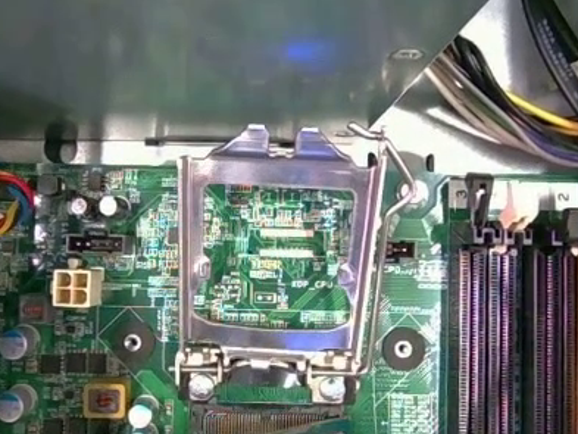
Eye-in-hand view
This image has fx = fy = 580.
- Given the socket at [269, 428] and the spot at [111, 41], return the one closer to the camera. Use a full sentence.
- From the camera's viewpoint, the closer of the socket at [269, 428] and the spot at [111, 41] is the spot at [111, 41].
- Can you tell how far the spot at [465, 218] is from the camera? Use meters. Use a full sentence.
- From the lens, the spot at [465, 218] is about 0.166 meters away.
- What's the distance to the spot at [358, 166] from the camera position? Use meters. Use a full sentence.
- Along the camera's viewing axis, the spot at [358, 166] is 0.137 meters out.
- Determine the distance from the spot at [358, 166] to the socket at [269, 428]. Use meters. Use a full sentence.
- The actual distance between the spot at [358, 166] and the socket at [269, 428] is close to 0.073 meters.
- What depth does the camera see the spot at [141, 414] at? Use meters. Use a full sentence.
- Relative to the camera, the spot at [141, 414] sits at a depth of 0.152 meters.
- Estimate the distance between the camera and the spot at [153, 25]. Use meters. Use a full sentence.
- The spot at [153, 25] has a depth from the camera of 0.087 meters.
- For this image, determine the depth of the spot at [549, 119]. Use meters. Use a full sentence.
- The spot at [549, 119] sits 0.164 meters from the camera.
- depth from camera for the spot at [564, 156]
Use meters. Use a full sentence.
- From the viewpoint of this photo, the spot at [564, 156] is 0.164 meters away.
